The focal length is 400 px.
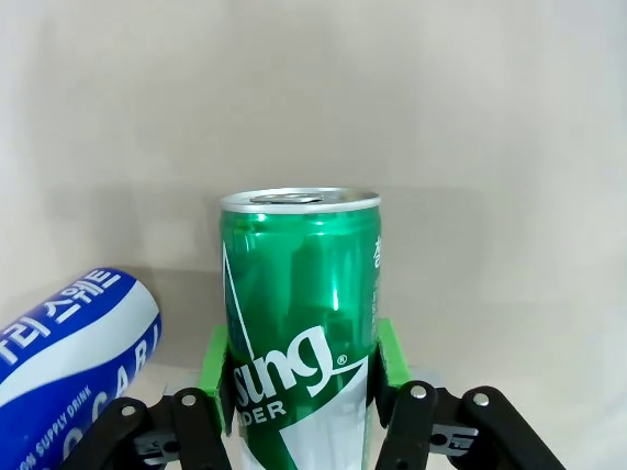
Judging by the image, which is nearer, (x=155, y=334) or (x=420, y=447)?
(x=420, y=447)

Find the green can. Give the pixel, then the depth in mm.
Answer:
[300,295], 109 mm

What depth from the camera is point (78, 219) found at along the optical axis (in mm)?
170

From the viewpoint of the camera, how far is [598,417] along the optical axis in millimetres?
201

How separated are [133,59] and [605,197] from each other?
240 mm

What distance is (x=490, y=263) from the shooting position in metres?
0.17

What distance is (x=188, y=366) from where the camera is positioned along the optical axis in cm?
18.8

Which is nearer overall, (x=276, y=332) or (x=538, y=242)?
(x=276, y=332)

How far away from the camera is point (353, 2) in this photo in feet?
0.49

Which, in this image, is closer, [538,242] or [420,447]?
[420,447]

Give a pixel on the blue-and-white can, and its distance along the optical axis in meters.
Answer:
(53, 378), 0.097 meters

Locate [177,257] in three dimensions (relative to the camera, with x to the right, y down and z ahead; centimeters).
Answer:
(-6.2, 1.0, 17.5)

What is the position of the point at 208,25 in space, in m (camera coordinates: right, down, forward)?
(-0.045, -0.090, 0.151)

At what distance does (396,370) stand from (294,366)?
0.103 ft

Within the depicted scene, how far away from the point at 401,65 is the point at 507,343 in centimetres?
14.6

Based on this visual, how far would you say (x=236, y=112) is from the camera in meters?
0.16

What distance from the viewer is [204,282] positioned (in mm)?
177

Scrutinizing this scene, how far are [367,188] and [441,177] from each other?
0.03 m

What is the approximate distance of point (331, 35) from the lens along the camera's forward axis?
6.01 inches
